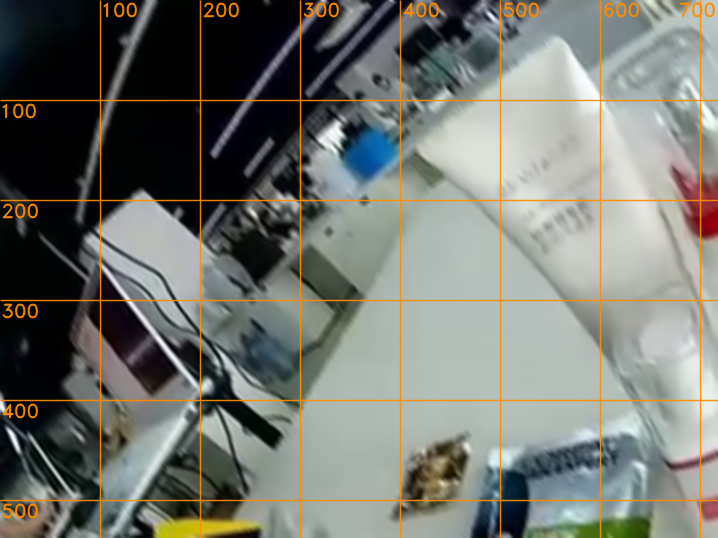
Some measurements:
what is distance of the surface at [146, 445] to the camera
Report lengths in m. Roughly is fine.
0.62
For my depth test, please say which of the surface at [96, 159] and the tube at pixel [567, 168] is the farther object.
surface at [96, 159]
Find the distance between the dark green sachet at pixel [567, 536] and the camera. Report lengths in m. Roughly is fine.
0.18
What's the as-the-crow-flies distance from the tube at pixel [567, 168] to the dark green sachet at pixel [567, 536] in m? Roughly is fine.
0.17
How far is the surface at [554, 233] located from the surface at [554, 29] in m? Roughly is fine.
1.12
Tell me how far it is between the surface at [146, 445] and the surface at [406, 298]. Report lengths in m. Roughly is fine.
0.47
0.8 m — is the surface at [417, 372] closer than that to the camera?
yes
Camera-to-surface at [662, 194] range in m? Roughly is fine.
0.12
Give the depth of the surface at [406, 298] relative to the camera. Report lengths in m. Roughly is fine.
0.68
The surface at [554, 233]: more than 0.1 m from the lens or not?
yes
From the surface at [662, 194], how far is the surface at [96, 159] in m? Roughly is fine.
4.25
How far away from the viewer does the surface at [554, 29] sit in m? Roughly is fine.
0.96
